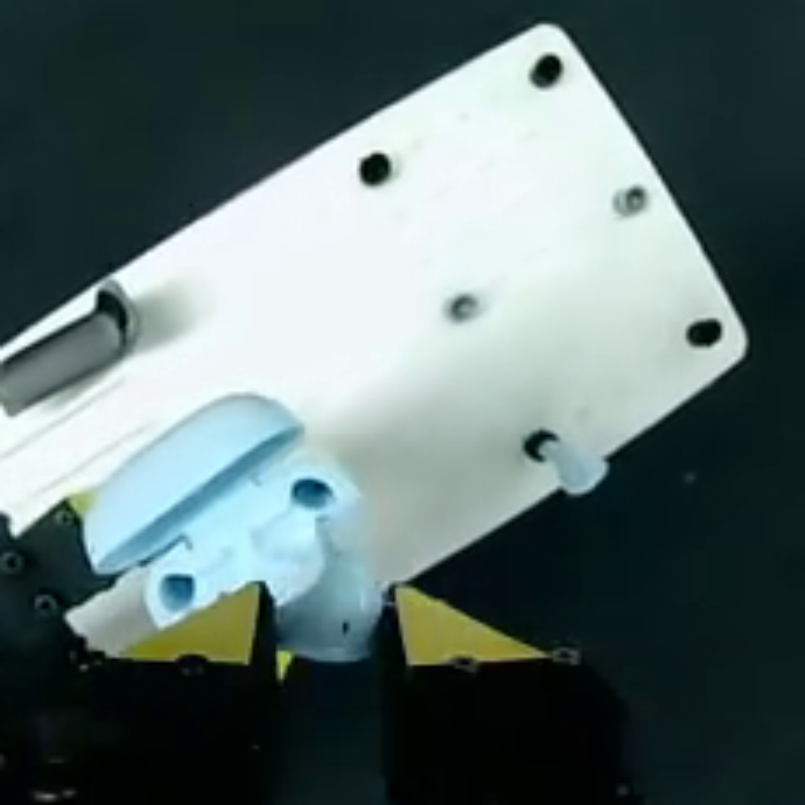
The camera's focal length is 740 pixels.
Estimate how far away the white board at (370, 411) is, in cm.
28.3
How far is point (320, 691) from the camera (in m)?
0.276
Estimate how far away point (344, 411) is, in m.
0.273
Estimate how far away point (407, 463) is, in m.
0.271
